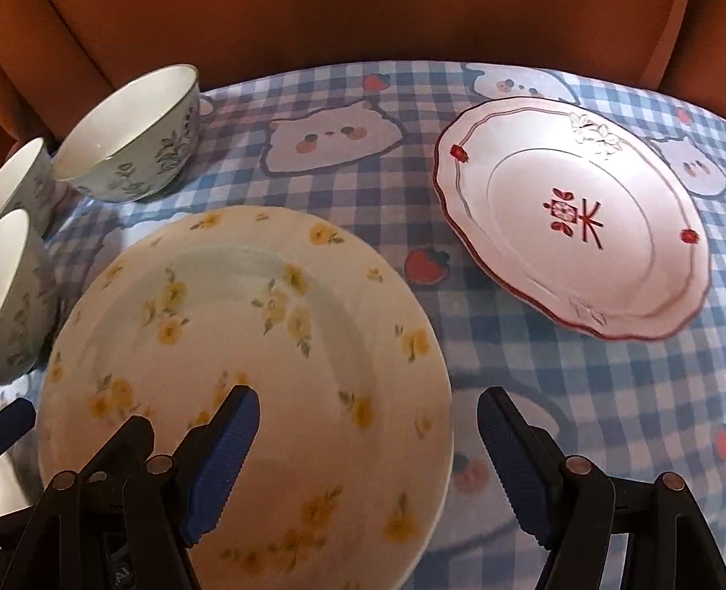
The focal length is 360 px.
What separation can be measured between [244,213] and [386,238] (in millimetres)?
78

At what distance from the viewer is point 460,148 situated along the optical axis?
0.183m

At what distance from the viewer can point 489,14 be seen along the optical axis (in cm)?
23.3

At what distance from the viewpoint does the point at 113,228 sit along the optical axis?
227 millimetres

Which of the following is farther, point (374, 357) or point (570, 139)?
point (570, 139)

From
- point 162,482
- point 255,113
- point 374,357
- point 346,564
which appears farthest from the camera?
point 255,113

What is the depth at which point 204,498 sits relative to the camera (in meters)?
0.069

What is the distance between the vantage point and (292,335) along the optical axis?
0.159 metres

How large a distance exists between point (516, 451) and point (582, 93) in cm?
33.1

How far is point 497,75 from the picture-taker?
0.867ft

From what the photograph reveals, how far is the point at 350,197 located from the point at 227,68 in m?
0.223

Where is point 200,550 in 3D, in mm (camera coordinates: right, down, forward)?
(-70, 109, 114)

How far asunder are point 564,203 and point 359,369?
0.520ft

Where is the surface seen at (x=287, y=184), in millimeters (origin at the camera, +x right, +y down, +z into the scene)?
(-49, -72, 223)

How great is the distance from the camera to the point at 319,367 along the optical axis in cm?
15.0

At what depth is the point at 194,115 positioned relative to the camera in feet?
0.649

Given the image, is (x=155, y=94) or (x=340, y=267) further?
(x=155, y=94)

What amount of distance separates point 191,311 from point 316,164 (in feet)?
0.414

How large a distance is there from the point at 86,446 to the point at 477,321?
0.678ft

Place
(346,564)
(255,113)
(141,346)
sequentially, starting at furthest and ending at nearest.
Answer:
1. (255,113)
2. (141,346)
3. (346,564)

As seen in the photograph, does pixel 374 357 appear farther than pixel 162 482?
Yes

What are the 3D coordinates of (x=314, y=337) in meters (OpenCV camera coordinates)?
(-0.021, 0.019, 0.154)

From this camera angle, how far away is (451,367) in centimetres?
15.8
